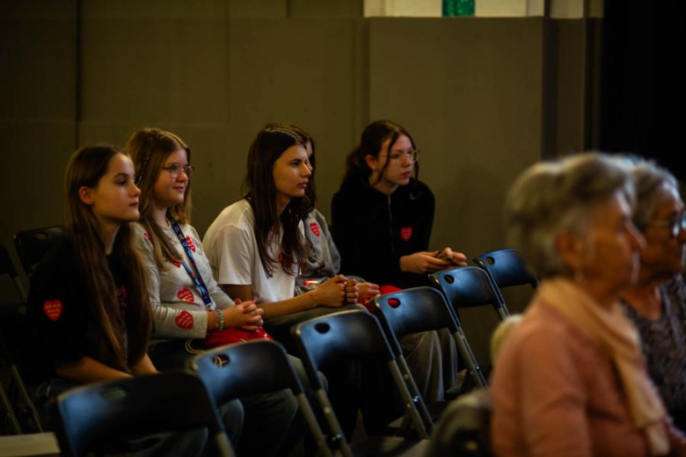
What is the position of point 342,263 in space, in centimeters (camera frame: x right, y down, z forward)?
(0, 18, 497)

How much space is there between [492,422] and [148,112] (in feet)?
13.1

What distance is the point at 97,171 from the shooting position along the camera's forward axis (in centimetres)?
319

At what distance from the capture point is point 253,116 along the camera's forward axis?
5.49m

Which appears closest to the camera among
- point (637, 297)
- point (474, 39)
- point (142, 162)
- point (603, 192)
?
point (603, 192)

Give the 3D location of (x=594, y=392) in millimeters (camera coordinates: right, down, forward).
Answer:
(476, 310, 1854)

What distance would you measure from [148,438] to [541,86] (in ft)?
11.0

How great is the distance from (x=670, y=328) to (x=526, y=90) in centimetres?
314

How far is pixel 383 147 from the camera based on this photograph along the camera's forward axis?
4.95 m

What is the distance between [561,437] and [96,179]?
76.3 inches

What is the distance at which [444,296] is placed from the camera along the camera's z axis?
3.93m

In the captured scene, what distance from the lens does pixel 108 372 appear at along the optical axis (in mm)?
3051

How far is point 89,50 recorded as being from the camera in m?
5.49

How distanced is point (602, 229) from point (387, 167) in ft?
10.3

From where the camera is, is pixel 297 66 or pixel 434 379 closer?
pixel 434 379

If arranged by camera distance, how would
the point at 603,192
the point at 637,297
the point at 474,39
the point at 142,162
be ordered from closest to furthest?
1. the point at 603,192
2. the point at 637,297
3. the point at 142,162
4. the point at 474,39

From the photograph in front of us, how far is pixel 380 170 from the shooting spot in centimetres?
498

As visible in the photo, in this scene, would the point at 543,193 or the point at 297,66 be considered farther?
the point at 297,66

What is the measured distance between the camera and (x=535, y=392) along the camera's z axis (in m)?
1.79

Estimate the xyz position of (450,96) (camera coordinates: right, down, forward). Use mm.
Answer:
(604, -742, 5504)

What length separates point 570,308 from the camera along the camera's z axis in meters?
1.85

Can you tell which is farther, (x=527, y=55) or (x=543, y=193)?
(x=527, y=55)

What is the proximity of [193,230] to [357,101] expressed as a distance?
1.93m
